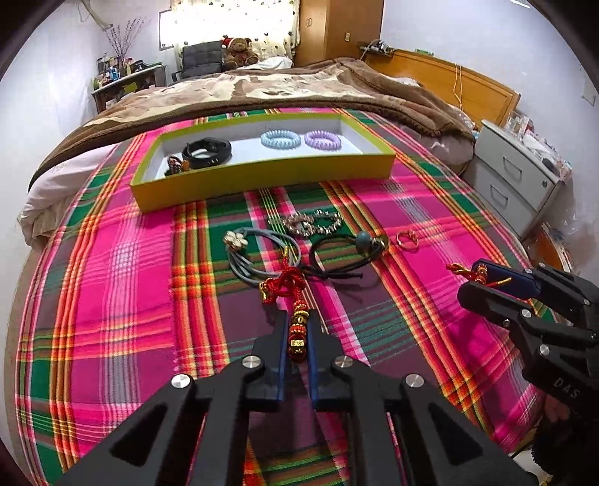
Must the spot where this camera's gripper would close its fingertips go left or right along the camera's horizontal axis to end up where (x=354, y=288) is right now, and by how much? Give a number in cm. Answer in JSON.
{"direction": "right", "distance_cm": 4.0}

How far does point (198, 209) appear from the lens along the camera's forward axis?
192 millimetres

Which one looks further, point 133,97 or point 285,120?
point 133,97

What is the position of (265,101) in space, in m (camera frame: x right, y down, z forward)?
(-0.079, -0.403, 0.490)

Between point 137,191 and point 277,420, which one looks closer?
point 277,420

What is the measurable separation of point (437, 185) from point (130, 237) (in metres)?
0.35

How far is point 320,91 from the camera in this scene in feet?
2.88

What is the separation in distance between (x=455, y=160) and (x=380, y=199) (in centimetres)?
75.1

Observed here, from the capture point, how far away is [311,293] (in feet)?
0.48

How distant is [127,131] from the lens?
1.354ft

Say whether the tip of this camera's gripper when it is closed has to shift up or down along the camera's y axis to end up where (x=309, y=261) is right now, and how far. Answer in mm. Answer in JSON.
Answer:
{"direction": "up", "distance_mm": 32}

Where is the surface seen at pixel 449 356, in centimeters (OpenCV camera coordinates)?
(10.2, 6.5, 11.7)

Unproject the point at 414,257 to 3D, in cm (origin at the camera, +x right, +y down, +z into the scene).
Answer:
(9.7, 0.0, 17.0)

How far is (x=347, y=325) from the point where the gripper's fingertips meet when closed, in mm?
32

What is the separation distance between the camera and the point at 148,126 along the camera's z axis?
0.43 m

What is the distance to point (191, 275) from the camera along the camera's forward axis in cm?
14.9

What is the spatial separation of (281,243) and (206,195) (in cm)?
9.2

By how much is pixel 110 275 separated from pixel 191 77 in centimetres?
234.3

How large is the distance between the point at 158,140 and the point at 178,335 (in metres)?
0.27

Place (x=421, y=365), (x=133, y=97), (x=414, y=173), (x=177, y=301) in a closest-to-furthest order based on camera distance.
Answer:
(x=421, y=365) < (x=177, y=301) < (x=414, y=173) < (x=133, y=97)

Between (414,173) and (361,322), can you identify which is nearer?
(361,322)

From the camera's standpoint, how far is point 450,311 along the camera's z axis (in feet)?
0.46

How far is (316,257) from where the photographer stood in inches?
6.54

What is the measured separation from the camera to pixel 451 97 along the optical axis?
88.9 centimetres

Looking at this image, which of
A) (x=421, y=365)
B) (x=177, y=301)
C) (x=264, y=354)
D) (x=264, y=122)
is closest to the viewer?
(x=264, y=354)

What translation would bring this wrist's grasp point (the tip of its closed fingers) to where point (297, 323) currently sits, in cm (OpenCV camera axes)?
(0.1, -0.3, -2.2)

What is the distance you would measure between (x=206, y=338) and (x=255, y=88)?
1.10 metres
